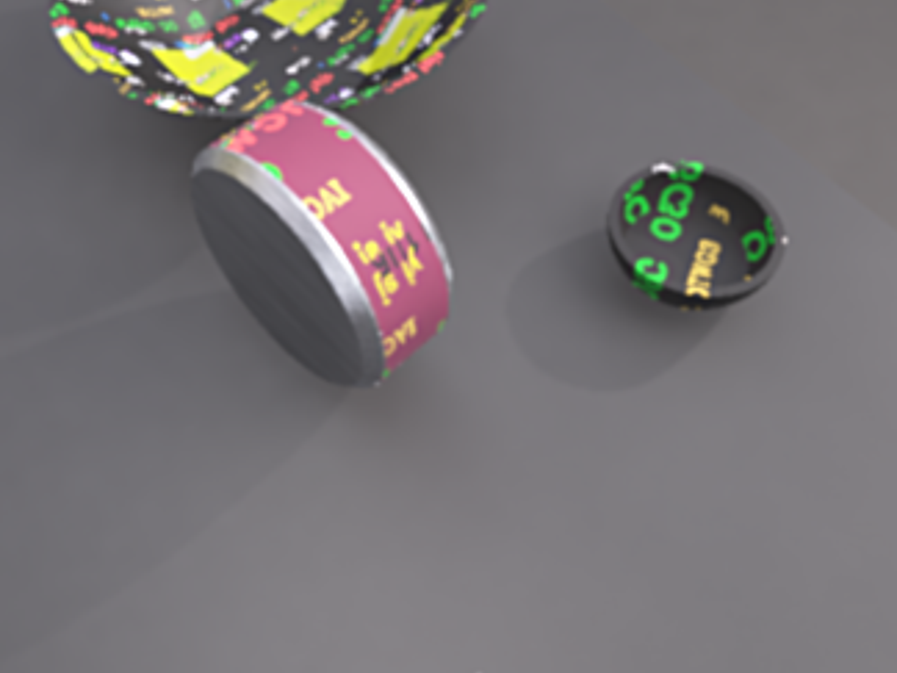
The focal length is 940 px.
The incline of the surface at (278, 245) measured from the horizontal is 90 degrees.
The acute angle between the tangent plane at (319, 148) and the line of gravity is 87 degrees.
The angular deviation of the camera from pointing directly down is 33 degrees.
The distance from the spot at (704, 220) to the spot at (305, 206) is 6.6 inches.
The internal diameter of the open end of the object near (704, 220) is 2.1 inches.
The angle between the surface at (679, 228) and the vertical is 90 degrees.
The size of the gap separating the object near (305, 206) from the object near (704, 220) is 2.7 inches.
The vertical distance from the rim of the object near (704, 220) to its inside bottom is 0.6 inches.
